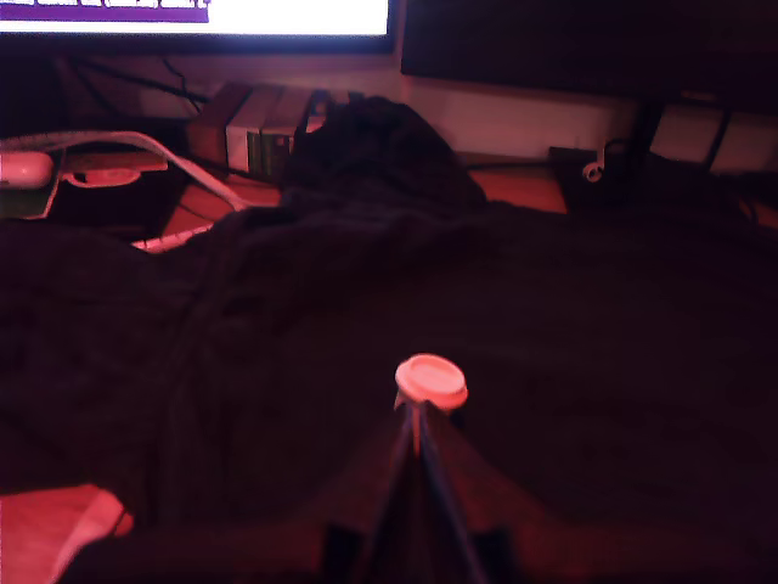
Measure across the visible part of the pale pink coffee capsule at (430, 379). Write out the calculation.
Actual size ≈ 3.6 cm
Edge pixels: (396, 369), (467, 391)
Apparent size = √((467 − 396)² + (391 − 369)²) = 74 px
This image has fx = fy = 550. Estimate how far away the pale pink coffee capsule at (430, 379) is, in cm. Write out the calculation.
Distance = focal length × actual size / apparent size = 550 × 3.6 / 74 = 26.8 cm
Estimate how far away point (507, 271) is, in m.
0.415
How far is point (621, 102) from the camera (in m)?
0.606
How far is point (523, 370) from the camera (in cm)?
33.8
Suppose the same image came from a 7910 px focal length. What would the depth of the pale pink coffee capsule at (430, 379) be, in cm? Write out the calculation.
Distance = focal length × actual size / apparent size = 7910 × 3.6 / 74 = 384.8 cm
